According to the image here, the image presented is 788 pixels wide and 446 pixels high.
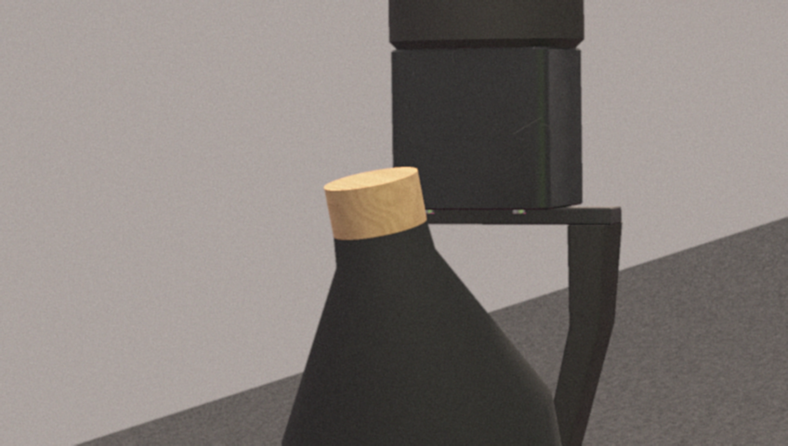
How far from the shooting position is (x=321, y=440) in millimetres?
866

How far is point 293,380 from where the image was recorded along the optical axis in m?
5.72

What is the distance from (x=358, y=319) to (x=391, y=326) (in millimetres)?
11

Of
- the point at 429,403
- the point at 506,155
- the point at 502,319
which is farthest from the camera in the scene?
the point at 502,319

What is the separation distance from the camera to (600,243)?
98.4 cm

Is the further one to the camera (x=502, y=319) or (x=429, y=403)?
(x=502, y=319)

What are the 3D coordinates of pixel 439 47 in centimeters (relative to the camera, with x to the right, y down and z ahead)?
(1.6, -6.1, 98.0)

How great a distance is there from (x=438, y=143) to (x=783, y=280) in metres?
4.86

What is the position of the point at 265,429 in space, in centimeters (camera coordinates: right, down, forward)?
(-24.6, 39.5, 535.3)

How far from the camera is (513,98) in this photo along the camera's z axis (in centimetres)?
97.9

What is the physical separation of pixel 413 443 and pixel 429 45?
0.18 metres

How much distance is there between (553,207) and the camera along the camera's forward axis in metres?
0.98

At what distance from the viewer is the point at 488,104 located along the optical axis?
983 mm

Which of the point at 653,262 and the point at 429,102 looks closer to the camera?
the point at 429,102

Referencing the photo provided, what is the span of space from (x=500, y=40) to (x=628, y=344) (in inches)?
178.71

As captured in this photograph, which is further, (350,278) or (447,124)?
(447,124)

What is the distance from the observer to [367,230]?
869mm

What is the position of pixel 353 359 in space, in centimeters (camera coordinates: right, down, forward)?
(-1.3, 4.2, 86.6)

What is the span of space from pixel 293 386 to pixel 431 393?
482.9 cm

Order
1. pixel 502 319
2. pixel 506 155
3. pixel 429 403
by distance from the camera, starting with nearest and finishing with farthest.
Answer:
1. pixel 429 403
2. pixel 506 155
3. pixel 502 319

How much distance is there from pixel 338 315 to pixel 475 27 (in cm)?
14.5

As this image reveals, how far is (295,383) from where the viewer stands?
569.5cm

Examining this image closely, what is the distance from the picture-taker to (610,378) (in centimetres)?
523.9
